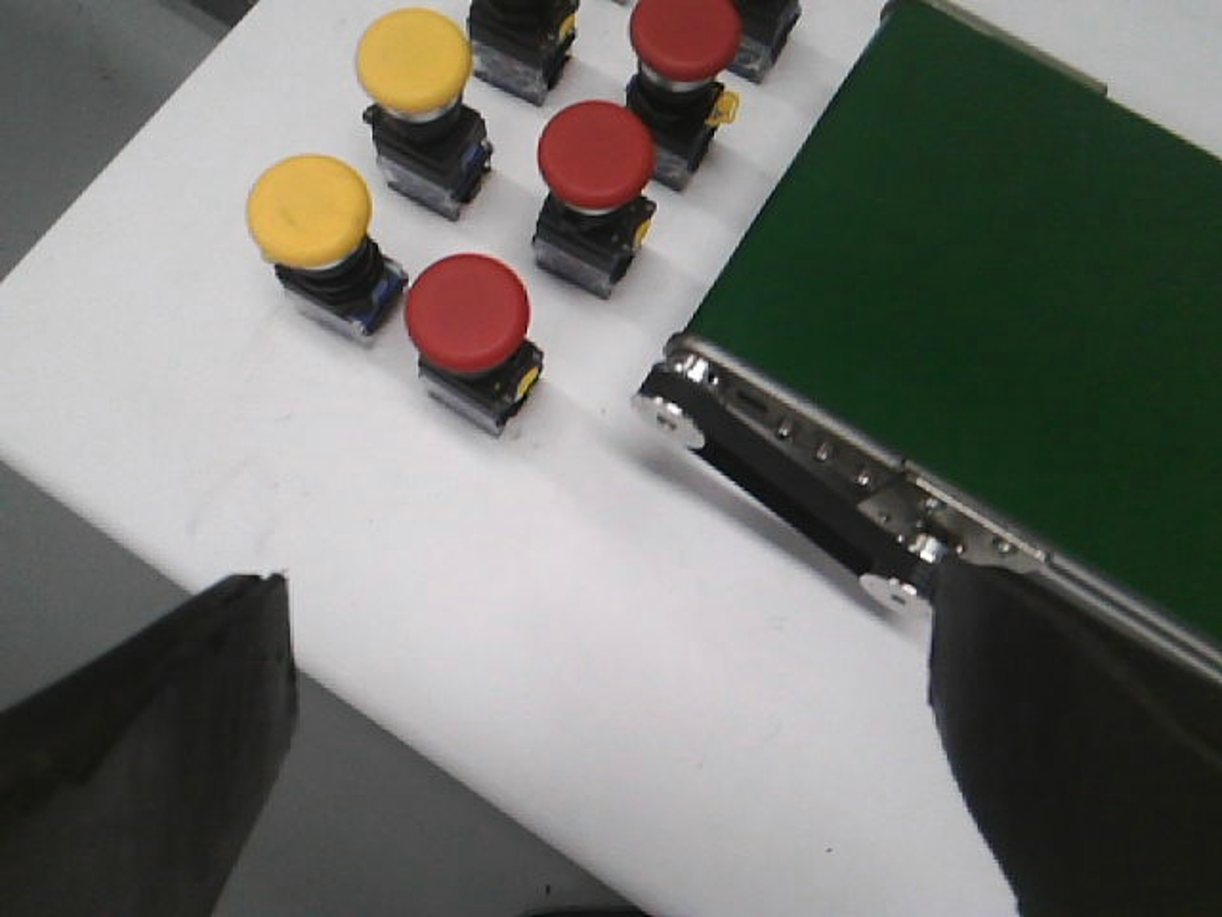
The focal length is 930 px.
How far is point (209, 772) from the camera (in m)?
0.086
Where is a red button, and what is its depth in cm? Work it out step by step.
Location: (596, 148)
Edge pixels: (539, 155), (653, 155)
Size in the image = 653 − 539 = 114 px
Real size ≈ 3.7 cm
Distance = focal length × real size ÷ size in the image = 930 × 3.7 ÷ 114 = 30.2 cm
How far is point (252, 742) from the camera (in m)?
0.096
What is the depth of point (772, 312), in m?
0.296
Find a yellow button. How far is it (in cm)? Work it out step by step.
Location: (308, 205)
Edge pixels: (247, 212), (371, 212)
Size in the image = 371 − 247 = 124 px
Real size ≈ 3.7 cm
Distance = focal length × real size ÷ size in the image = 930 × 3.7 ÷ 124 = 27.8 cm
